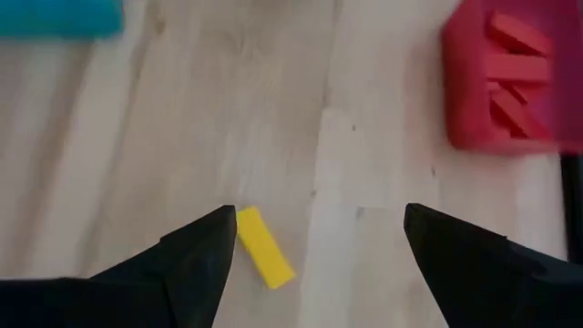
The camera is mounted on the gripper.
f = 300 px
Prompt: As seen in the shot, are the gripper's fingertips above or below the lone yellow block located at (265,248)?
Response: Above

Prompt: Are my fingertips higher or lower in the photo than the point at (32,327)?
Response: Higher

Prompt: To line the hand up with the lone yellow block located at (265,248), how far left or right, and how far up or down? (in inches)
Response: Left by 1.4 inches, then down by 4.2 inches

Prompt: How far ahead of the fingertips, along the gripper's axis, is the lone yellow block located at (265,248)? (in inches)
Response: Around 4.9 inches

